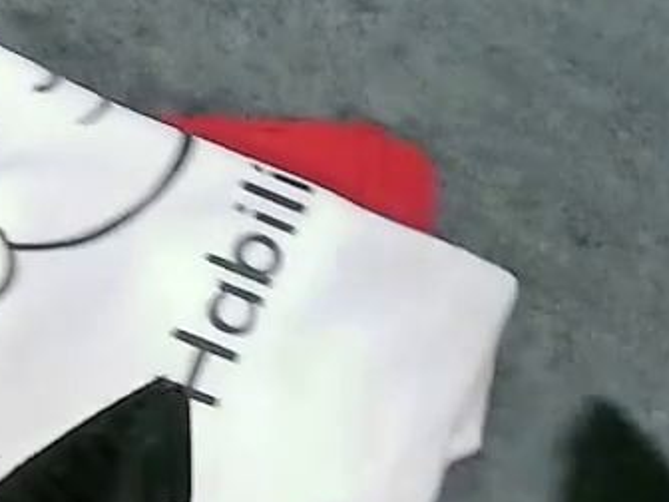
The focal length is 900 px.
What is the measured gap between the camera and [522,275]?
1.044ft

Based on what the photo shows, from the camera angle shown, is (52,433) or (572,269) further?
(572,269)

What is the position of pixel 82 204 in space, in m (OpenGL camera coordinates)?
(-0.065, 0.012, -0.228)

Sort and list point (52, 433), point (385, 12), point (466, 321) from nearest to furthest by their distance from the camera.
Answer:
point (52, 433), point (466, 321), point (385, 12)

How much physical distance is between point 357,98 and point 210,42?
0.173 ft

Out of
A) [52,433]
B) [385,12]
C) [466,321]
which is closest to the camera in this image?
[52,433]

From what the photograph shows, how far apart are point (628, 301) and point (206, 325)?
6.55 inches

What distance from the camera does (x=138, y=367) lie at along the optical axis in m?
0.231

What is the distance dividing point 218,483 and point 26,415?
0.172ft

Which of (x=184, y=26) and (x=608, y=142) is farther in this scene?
(x=608, y=142)

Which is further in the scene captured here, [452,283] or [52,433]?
[452,283]

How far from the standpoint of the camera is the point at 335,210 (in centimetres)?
24.9

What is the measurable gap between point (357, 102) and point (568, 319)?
105 mm

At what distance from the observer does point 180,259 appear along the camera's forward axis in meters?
0.236

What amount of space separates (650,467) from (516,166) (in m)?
0.211

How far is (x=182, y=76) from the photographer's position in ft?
0.920

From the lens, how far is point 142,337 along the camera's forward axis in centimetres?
23.2

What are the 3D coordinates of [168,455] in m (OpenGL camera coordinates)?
(-0.023, -0.028, -0.123)

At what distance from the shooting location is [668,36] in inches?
13.61

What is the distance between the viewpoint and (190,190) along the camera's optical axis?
0.237 meters

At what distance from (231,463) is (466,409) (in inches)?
2.70

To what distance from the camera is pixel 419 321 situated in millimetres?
251

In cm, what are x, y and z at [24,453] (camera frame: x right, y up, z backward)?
(-7.7, -5.1, -21.9)
